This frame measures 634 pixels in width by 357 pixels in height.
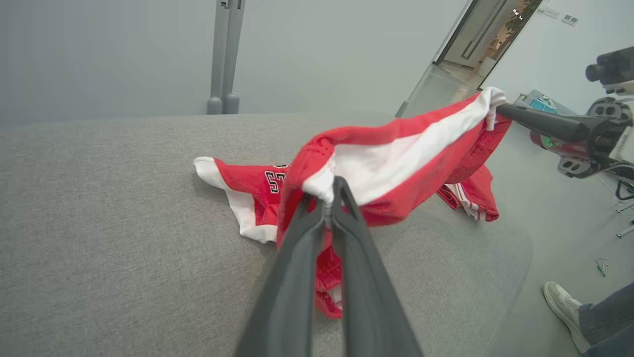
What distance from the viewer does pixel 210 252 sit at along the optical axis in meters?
0.217

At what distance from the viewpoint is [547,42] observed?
2.443 meters

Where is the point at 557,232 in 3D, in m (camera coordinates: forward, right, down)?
(1.210, 1.264, 0.323)

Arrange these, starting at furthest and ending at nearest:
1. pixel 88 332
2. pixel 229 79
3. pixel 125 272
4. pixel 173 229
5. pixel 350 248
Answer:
pixel 229 79 → pixel 173 229 → pixel 125 272 → pixel 88 332 → pixel 350 248

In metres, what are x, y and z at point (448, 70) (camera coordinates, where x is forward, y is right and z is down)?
(3.571, 1.967, -1.507)

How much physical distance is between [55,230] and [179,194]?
3.88 inches

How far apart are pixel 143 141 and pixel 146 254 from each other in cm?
16.0

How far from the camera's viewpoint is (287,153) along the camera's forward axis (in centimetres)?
36.4

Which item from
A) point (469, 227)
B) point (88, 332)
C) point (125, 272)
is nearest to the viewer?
point (88, 332)

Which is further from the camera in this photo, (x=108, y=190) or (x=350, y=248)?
(x=108, y=190)

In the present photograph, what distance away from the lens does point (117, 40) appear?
457 mm

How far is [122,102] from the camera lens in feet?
1.751

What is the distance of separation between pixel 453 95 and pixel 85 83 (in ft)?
9.919

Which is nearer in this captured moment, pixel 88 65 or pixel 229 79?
pixel 88 65

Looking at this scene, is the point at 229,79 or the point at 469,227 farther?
the point at 229,79

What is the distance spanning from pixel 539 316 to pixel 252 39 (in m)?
1.219

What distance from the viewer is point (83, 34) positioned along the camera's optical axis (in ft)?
1.380

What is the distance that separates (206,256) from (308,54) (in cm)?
68.7

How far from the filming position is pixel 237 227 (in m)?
0.245

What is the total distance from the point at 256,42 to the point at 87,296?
0.638 meters

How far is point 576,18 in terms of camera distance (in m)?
2.209

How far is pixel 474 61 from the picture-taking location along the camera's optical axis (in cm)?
378.8

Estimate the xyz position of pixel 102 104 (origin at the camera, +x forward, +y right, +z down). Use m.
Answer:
(0.512, -0.471, -0.147)
